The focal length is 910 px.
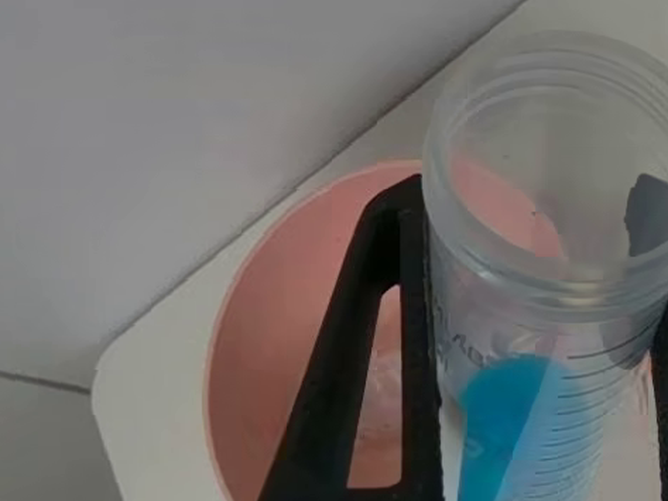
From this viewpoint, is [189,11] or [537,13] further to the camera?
[537,13]

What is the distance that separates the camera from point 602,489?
34.1 cm

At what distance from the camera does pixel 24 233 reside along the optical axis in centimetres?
39.9

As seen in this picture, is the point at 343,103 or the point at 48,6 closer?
the point at 48,6

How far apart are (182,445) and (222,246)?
0.098 meters

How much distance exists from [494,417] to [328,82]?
0.300 metres

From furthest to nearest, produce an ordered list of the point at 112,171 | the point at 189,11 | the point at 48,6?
the point at 112,171
the point at 189,11
the point at 48,6

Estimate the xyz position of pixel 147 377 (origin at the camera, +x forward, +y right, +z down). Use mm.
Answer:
(471, -91, 63)

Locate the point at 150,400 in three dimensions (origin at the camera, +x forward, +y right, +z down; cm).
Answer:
(46.6, -8.8, 7.4)

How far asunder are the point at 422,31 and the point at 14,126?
0.173 metres

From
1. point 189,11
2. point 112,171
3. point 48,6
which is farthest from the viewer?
point 112,171

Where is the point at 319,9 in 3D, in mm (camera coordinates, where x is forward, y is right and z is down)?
(369, -5, -97)

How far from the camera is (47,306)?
1.452 ft

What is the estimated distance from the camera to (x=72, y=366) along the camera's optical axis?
19.28 inches

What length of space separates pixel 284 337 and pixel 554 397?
26.2 centimetres

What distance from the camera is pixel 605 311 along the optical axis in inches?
3.93

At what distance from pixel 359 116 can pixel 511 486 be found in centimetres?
31.3

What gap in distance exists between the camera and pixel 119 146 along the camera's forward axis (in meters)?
0.382

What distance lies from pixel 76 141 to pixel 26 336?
12.4 centimetres

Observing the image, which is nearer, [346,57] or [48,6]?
[48,6]

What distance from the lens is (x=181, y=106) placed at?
1.243 feet

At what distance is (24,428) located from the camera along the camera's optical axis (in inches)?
20.43

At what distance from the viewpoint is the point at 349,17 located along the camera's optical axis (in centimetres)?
37.8
